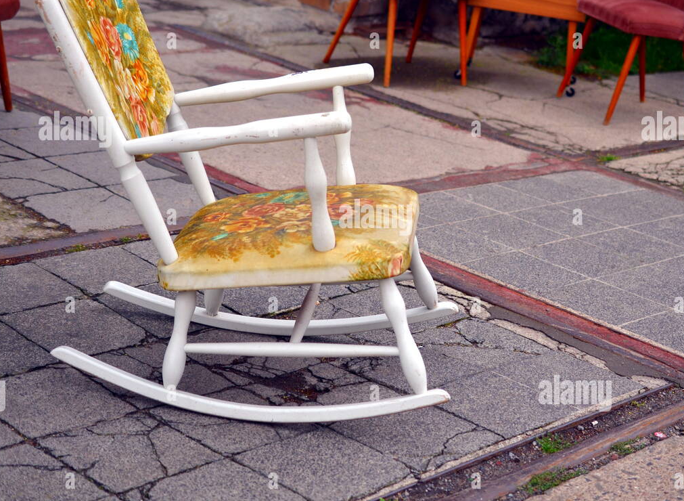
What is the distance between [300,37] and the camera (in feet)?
21.9

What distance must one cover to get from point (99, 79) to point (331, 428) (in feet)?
3.30

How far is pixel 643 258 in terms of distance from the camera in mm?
3487

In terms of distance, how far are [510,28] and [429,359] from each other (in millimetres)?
5464

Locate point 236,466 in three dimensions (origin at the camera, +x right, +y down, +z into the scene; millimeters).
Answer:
(-238, 487, 2077)

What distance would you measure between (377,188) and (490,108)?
3211 mm

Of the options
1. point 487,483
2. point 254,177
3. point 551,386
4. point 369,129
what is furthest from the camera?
point 369,129

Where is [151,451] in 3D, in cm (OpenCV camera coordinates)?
(-44, 46, 212)

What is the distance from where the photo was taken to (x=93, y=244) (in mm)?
3261

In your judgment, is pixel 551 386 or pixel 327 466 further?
pixel 551 386

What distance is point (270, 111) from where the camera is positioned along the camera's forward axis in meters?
5.01

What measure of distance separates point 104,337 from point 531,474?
49.9 inches

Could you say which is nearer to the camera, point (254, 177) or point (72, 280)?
point (72, 280)

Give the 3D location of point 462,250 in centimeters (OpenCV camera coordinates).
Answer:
(46, 0, 344)

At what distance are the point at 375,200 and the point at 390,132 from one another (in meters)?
2.54

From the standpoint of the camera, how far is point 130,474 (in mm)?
2025

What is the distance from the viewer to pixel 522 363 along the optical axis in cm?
263

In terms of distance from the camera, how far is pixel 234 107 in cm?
502

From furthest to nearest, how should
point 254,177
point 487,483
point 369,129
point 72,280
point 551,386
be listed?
point 369,129 > point 254,177 > point 72,280 > point 551,386 > point 487,483

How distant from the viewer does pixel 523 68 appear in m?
6.66

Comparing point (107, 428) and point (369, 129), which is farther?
point (369, 129)

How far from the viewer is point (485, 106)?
559 centimetres

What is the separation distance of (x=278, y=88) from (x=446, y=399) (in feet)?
3.09
